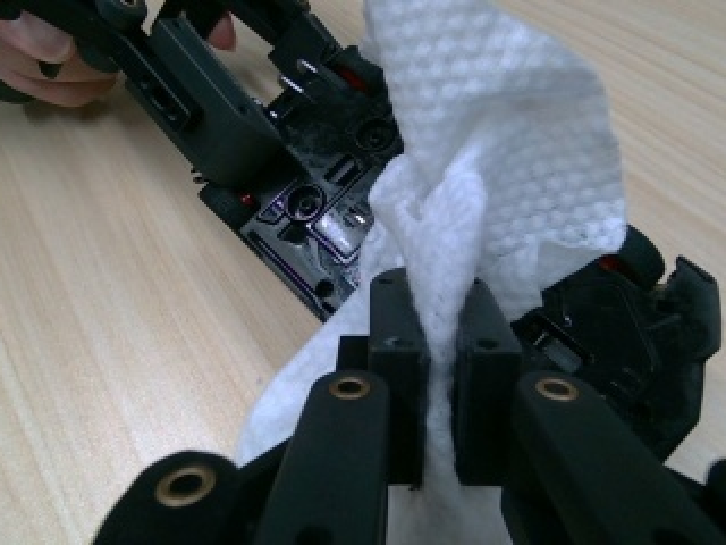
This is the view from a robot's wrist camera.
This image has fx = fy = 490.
(1) Who is nearer to the camera, the spot at (125, 269) or the white wipe at (495, 185)? Answer in a sentence.
Solution: Comparing how far the spot at (125, 269) and the white wipe at (495, 185) are from the camera, the nearer is the white wipe at (495, 185).
(2) Who is nearer to the camera, the spot at (112, 307) or the spot at (209, 178)? Answer in a sentence.
Solution: Comparing how far the spot at (112, 307) and the spot at (209, 178) are from the camera, the nearer is the spot at (209, 178).
(3) Who is nearer to the camera, the spot at (436, 355) or the spot at (257, 155)? Answer in a sentence.
Solution: Comparing how far the spot at (436, 355) and the spot at (257, 155) are from the camera, the nearer is the spot at (436, 355).
(4) the depth at the spot at (277, 273)? Answer in a sentence.
Solution: In this image, the depth of the spot at (277, 273) is roughly 0.142 metres.
